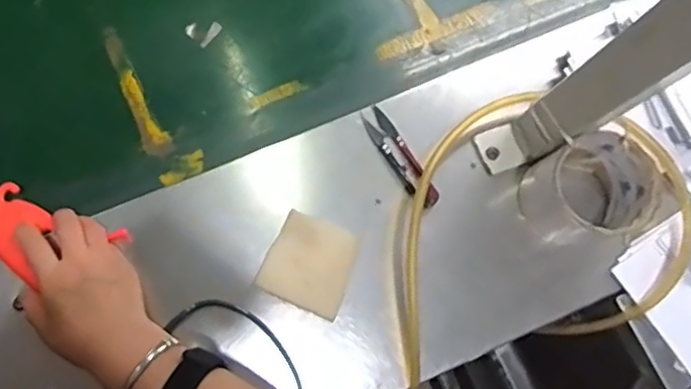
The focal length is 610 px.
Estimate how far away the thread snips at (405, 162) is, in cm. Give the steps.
Opposite edges: (371, 107), (436, 202)
Real span ~ 10.4 cm
Apparent span = sqrt((436 - 371)**2 + (202 - 107)**2) = 115 px
Depth = focal length * real span / apparent span = 610 * 10.4 / 115 = 55.2 cm
